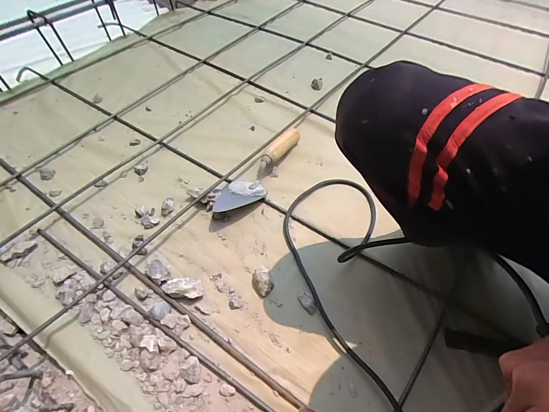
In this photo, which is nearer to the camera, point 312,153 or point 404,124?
point 404,124

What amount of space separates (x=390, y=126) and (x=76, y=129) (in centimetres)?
63.4

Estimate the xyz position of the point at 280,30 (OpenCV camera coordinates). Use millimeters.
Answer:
(17, -491, 895)

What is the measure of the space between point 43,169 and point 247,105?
0.425 metres

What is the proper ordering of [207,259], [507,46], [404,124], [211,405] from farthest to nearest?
[507,46] > [207,259] > [211,405] > [404,124]

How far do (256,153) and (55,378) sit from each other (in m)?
0.472

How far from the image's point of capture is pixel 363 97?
0.962 ft

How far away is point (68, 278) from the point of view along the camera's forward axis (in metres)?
0.489

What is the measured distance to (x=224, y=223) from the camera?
1.860 ft

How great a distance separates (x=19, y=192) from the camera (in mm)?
563

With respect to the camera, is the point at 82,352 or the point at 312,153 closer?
the point at 82,352

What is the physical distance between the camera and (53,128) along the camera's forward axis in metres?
0.651

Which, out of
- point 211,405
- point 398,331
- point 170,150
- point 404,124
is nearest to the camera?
point 404,124

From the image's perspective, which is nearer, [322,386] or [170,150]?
[322,386]

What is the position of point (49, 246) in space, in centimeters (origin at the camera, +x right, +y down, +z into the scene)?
(-36.7, 6.6, 52.0)

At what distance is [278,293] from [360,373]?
0.160 m

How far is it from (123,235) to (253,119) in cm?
36.4

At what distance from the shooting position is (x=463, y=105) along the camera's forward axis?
0.284 m

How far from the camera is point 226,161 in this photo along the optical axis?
64.1cm

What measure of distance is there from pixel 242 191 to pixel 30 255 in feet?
1.165

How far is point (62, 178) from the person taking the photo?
23.22 inches

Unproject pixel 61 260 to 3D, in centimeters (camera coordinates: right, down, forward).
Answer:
(-34.1, 8.6, 50.9)

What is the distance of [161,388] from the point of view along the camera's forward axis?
419mm
